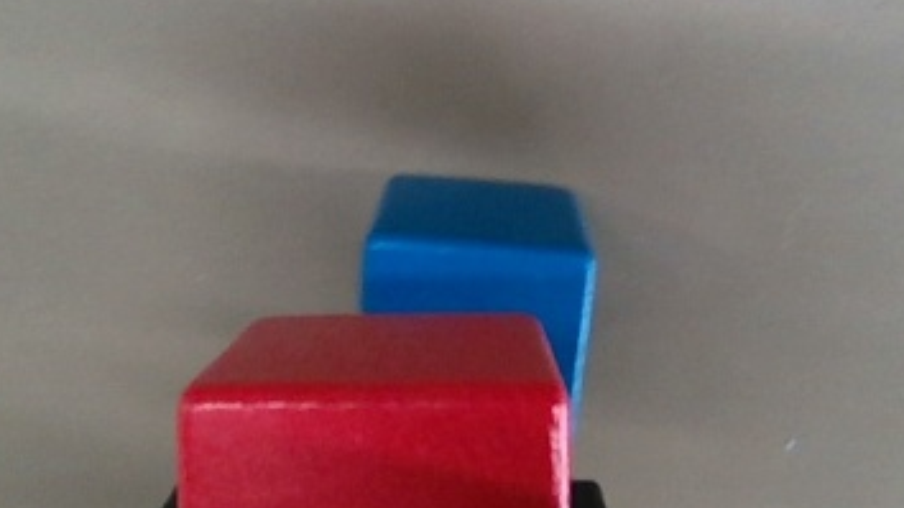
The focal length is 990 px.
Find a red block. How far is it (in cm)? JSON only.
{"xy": [371, 481], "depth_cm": 12.7}
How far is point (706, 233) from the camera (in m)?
0.255
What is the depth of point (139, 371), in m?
0.269
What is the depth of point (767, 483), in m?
0.275
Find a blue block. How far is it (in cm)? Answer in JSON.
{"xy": [450, 246], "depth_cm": 20.9}
